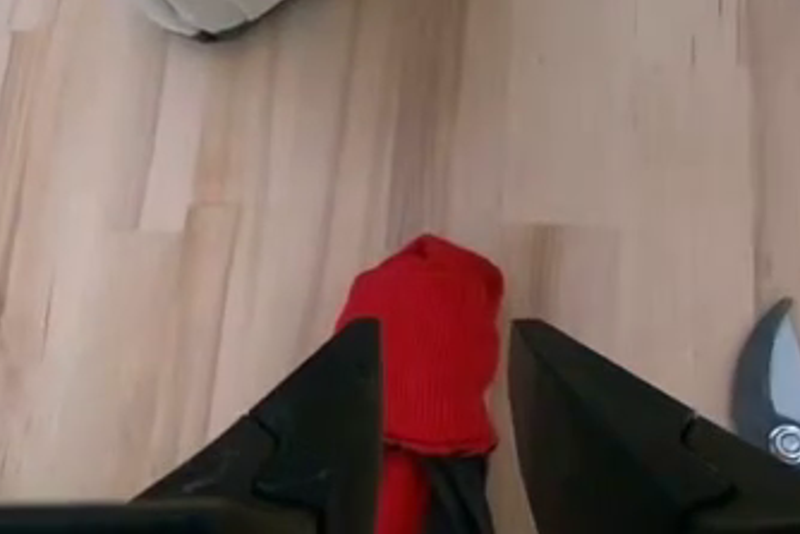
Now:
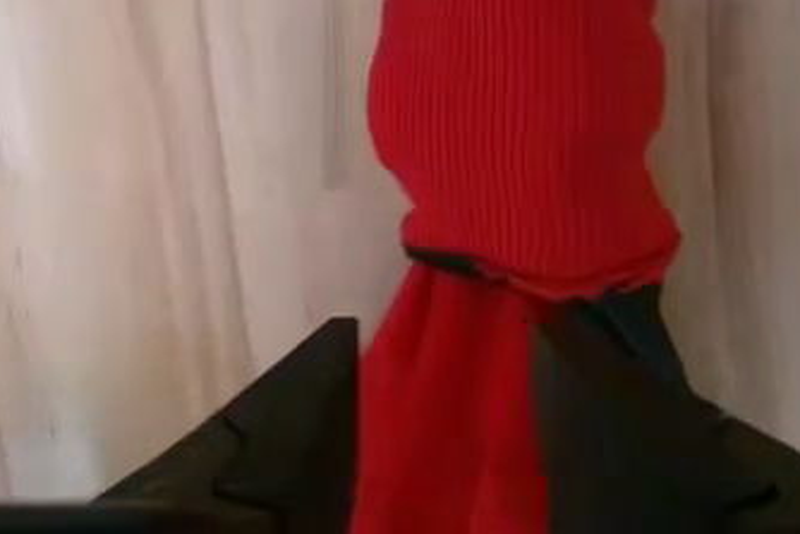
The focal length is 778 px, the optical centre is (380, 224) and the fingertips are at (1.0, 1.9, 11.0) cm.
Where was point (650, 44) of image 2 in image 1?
[493, 334]
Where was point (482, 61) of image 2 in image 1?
[406, 322]
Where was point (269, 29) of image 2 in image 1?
[270, 296]
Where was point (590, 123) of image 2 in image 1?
[456, 361]
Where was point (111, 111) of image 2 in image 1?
[143, 328]
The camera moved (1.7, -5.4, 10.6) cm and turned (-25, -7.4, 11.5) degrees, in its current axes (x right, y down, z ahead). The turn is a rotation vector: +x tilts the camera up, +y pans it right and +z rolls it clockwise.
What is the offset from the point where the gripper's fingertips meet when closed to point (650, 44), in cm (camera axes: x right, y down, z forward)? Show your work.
Match in image 1: (493, 334)
Lens distortion: small
Corrected for the turn = (493, 334) rotated by (25, 7.4, -11.5) degrees = (592, -51)
Parallax in y = -51 - 44 = -95 px
Pixels from centre = -51 - 224 = -275 px
Depth = (focal length * move down - pixels from centre * move ahead) / parallax = (778 * (-5.4) - (-275) * 10.6) / (-95) = (-4201.2 - (-2915)) / (-95) = -1286.2 / (-95) = 13.5 cm
Right of the camera = (x - centre x) * depth / focal length = (650 - 380) * 13.5 / 778 = 4.7 cm
Down from the camera = (y - centre y) * depth / focal length = (44 - 224) * 13.5 / 778 = -3.1 cm
From the fingertips = (right, down, depth) - fingertips = (4.7, -3.1, 13.5) - (1.0, 1.9, 11.0) = (3.7, -5.0, 2.5) cm
Between the fingers? no
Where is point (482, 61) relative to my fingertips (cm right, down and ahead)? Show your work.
Match in image 1: (406, 322)
Lens distortion: small
Corrected for the turn = (406, 322) rotated by (25, 7.4, -11.5) degrees = (496, -44)
Parallax in y = -44 - 61 = -105 px
Pixels from centre = -44 - 224 = -268 px
Depth = (focal length * move down - pixels from centre * move ahead) / parallax = (778 * (-5.4) - (-268) * 10.6) / (-105) = (-4201.2 - (-2840.8)) / (-105) = -1360.4 / (-105) = 13.0 cm
Right of the camera = (x - centre x) * depth / focal length = (482 - 380) * 13.0 / 778 = 1.7 cm
Down from the camera = (y - centre y) * depth / focal length = (61 - 224) * 13.0 / 778 = -2.7 cm
From the fingertips = (right, down, depth) - fingertips = (1.7, -2.7, 13.0) - (1.0, 1.9, 11.0) = (0.7, -4.6, 2.0) cm
Between the fingers? no
